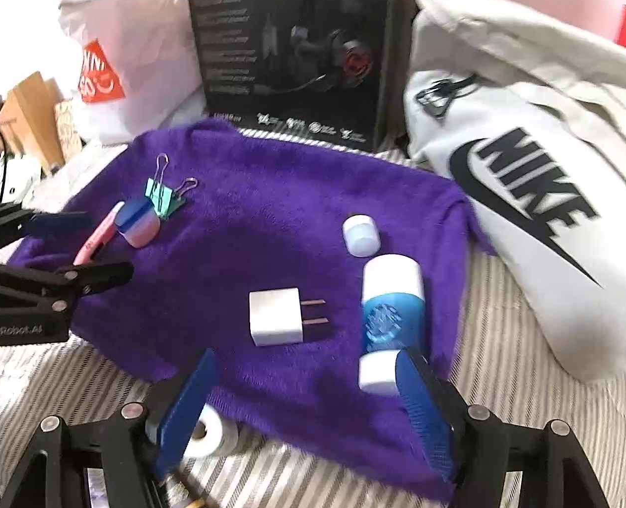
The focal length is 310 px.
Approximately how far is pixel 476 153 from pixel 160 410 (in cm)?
23.6

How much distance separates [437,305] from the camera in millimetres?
166

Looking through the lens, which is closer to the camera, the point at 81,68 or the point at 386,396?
the point at 386,396

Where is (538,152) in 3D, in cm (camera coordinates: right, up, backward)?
(14.5, 6.8, -14.9)

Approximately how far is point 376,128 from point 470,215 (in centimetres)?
13.7

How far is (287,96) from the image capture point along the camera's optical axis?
29.1cm

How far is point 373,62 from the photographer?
23.1 cm

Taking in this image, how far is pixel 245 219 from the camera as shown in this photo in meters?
0.242

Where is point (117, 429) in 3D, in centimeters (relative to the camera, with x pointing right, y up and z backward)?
(-5.0, -4.5, -5.7)

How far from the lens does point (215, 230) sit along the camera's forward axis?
23.6 cm

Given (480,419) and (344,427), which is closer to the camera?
(480,419)

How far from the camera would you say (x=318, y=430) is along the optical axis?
0.138 meters

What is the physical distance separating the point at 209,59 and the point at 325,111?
147 millimetres

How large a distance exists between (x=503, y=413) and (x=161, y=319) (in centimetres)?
23.7

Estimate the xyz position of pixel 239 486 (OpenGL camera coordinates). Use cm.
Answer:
(-4.0, -12.7, -12.7)

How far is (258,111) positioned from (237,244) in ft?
0.593

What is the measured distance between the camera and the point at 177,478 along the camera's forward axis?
0.418 ft

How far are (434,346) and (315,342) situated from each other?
0.231 feet

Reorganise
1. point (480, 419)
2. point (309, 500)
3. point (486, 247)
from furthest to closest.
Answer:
1. point (486, 247)
2. point (309, 500)
3. point (480, 419)

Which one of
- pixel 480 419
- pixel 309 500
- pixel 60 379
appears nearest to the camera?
pixel 480 419

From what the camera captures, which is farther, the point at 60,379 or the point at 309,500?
the point at 60,379

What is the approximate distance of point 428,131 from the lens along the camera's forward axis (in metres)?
0.242

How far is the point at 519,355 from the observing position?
17.1 centimetres
